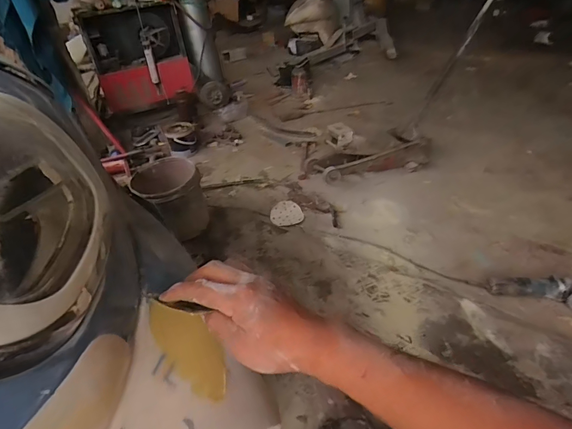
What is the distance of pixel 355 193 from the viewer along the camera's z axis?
68.12 inches

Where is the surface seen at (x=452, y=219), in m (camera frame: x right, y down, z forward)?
(0.649, 0.020, 1.430)

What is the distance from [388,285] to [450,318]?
0.21 metres

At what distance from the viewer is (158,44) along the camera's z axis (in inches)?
98.46

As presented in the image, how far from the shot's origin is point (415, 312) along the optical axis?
1114 millimetres

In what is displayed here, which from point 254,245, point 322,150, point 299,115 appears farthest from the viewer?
point 299,115

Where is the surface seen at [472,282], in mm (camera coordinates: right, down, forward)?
(622, 227, 1229)

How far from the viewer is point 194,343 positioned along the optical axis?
0.36 m

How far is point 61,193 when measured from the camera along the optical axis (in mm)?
374

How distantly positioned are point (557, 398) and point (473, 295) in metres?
0.34

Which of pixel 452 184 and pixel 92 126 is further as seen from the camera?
pixel 92 126

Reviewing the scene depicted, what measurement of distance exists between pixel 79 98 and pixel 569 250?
240.3cm

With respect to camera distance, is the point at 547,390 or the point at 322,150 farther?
the point at 322,150

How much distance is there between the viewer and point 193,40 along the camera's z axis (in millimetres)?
2635

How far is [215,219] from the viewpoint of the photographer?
1.59m

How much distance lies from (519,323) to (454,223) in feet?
1.56

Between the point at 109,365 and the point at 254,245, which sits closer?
the point at 109,365

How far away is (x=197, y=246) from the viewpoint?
4.785ft

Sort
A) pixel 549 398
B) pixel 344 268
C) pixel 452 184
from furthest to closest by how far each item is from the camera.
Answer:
pixel 452 184 > pixel 344 268 > pixel 549 398

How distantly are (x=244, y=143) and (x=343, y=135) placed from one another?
32.39 inches

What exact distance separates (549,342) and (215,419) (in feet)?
3.35

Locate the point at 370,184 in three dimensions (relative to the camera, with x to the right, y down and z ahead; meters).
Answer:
(0.390, -0.137, 1.693)

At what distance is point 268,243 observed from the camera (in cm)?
146.1
